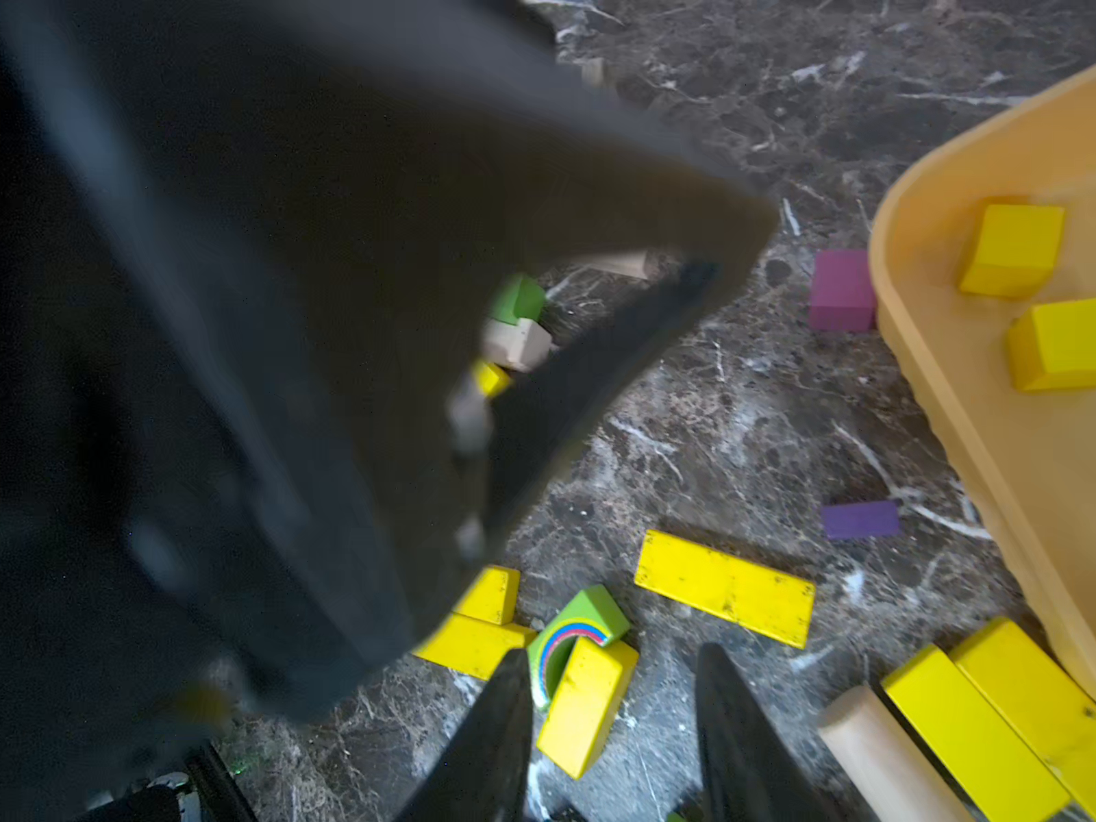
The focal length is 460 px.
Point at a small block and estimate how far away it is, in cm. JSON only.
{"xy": [1068, 340], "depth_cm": 19.5}
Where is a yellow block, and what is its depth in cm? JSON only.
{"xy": [726, 586], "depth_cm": 24.0}
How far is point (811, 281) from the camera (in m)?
0.275
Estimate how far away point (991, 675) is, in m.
0.194
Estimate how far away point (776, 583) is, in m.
0.232
